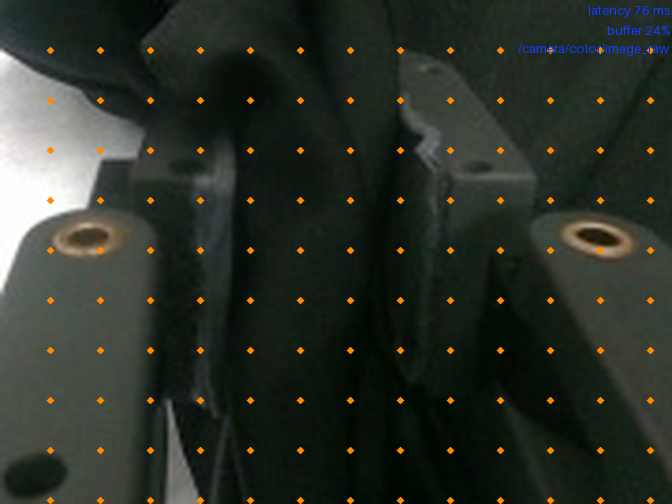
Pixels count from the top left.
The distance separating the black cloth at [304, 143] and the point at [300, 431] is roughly 32 mm.
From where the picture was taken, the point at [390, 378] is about 97 mm away.
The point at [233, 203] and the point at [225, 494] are 35 mm apart.
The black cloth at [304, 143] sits 89 mm from the camera.
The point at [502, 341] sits 86 mm from the camera.
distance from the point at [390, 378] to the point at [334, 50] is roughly 39 mm
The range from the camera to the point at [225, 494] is 97 mm.
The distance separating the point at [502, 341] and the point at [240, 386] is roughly 28 mm.
